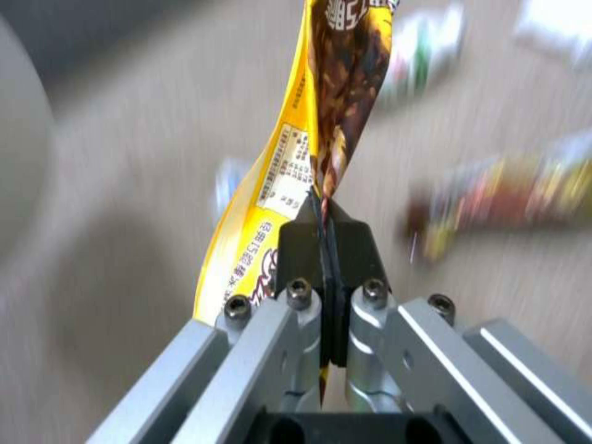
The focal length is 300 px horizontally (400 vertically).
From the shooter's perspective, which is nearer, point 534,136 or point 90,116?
point 534,136

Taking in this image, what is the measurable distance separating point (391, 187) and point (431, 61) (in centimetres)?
12.9

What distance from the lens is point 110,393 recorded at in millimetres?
224

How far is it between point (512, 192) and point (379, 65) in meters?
0.126

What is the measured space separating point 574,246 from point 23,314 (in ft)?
1.486

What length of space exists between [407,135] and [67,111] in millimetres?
502

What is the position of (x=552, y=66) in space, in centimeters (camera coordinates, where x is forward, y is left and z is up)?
(28.0, -24.2, 11.3)

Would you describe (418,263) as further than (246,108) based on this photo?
No

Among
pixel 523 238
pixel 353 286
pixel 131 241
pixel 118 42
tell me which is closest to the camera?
pixel 353 286

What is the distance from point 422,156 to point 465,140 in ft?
0.127

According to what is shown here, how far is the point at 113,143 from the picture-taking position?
1.270 feet

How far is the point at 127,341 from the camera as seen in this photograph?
24.2 centimetres

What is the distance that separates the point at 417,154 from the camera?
0.876 ft

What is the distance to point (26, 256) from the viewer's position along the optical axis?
1.044 feet

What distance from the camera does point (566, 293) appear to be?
0.611 ft

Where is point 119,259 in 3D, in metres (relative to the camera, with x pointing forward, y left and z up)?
(0.287, 0.171, -0.025)

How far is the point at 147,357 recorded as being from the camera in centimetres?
23.2

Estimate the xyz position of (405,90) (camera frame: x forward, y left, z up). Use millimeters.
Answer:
(311, -114, 105)

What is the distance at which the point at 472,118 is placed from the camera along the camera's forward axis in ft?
0.894

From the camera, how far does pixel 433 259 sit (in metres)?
0.216

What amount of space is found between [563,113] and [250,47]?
365 millimetres

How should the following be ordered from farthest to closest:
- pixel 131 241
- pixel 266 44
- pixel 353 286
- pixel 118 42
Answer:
pixel 118 42 > pixel 266 44 > pixel 131 241 > pixel 353 286

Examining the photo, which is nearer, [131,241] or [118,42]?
[131,241]
